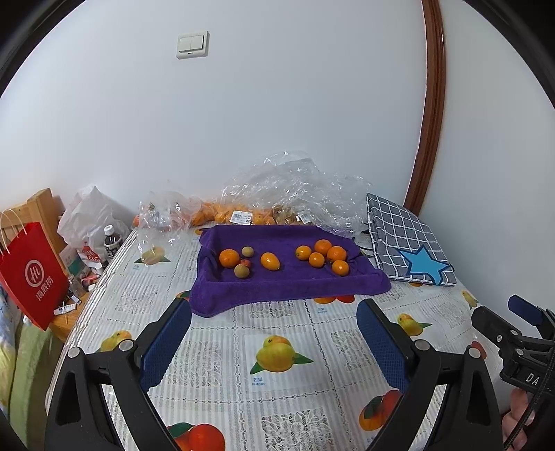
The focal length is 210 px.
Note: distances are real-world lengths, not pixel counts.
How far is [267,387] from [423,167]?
83.7 centimetres

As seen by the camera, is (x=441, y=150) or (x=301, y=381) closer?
(x=301, y=381)

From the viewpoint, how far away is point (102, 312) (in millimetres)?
277

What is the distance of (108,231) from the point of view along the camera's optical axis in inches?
18.02

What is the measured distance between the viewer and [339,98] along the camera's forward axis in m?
0.522

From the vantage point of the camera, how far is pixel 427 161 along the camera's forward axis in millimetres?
606

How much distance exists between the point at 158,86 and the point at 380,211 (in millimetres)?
763

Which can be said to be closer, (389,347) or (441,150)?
(389,347)

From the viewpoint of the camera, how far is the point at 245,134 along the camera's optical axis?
560 millimetres

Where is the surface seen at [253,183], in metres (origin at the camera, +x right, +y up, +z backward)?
(-0.063, 0.171, -0.615)

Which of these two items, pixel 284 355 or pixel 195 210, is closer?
pixel 284 355

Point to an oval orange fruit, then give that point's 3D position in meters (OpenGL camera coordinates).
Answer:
(270, 260), at (-0.009, -0.039, -0.420)

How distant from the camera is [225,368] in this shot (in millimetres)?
244

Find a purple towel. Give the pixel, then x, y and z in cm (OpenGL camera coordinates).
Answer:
(287, 281), at (2.2, -6.8, -35.3)

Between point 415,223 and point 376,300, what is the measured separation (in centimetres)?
36.3

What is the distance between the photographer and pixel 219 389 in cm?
21.6

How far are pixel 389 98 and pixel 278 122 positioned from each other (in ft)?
1.301

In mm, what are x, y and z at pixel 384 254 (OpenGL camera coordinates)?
(277, -35, -486)

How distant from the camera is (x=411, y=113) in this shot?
0.547 metres

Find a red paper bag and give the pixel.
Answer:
[33,273]
